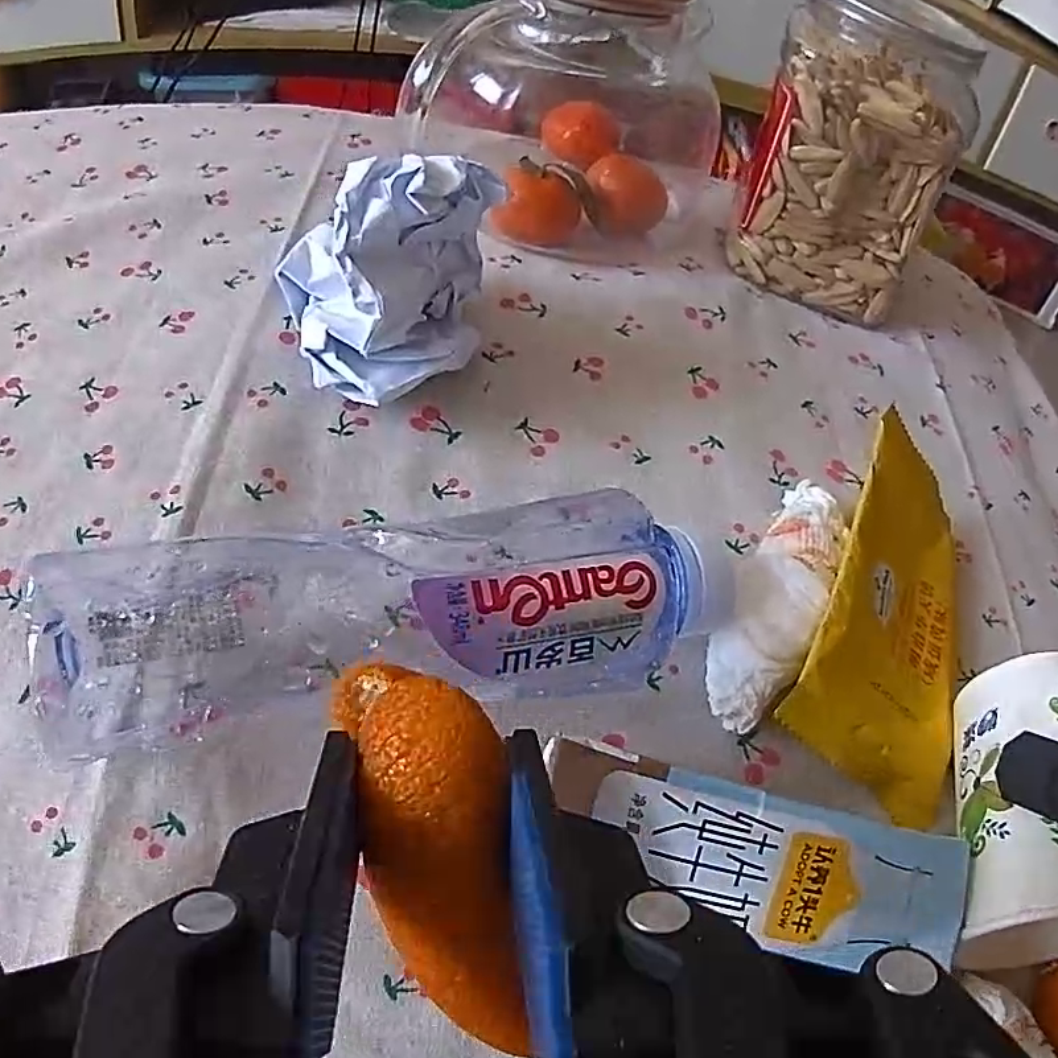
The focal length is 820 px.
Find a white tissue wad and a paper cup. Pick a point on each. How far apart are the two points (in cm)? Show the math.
White tissue wad: pixel (378, 284), depth ≈ 24.1 cm
Paper cup: pixel (1045, 893), depth ≈ 14.8 cm
Offset in the image plane ≈ 24.0 cm
Depth offset = 24.1 - 14.8 = 9.3 cm
Straight-line distance = √(offset in the image plane² + depth offset²) = √(24.0² + 9.3²) = 25.7 cm
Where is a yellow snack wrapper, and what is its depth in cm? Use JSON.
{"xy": [869, 702], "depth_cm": 20.5}
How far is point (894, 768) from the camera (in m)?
0.201
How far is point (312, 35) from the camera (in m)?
0.744
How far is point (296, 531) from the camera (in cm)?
24.9
